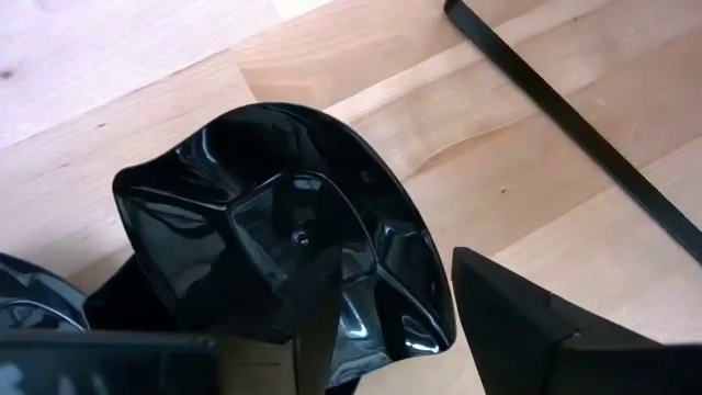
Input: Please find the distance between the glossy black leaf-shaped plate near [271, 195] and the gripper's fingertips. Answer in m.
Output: 0.040 meters
